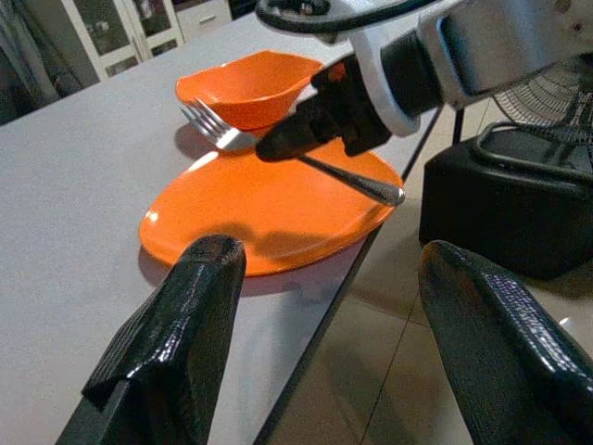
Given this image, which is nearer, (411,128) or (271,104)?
(411,128)

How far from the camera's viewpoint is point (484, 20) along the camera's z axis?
16.9cm

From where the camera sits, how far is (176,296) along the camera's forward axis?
68mm

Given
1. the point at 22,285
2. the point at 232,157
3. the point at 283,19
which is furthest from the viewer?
the point at 232,157

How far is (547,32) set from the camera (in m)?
0.160

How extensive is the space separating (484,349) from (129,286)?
268mm

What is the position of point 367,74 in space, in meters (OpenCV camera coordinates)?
(0.035, -0.077, 0.197)

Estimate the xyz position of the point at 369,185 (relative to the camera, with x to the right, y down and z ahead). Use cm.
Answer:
(5.2, -2.6, 28.1)

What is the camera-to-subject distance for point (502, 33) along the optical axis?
167 millimetres

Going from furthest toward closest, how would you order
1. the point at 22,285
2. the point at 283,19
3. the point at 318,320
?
the point at 22,285, the point at 318,320, the point at 283,19

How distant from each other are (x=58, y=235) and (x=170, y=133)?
198 mm

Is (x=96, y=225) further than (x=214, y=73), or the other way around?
(x=214, y=73)

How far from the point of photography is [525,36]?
0.163 metres

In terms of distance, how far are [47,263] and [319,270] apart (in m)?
0.234

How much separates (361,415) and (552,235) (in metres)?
0.619

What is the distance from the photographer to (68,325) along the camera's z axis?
0.854 feet

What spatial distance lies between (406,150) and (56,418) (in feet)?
1.112

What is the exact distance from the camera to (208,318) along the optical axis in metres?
0.069

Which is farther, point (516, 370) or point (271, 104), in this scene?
point (271, 104)

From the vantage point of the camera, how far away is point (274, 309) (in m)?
0.244

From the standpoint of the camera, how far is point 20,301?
28.6 cm

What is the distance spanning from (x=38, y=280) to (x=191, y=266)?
29.7 centimetres

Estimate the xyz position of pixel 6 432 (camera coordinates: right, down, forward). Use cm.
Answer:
(-16.3, 11.8, 20.8)
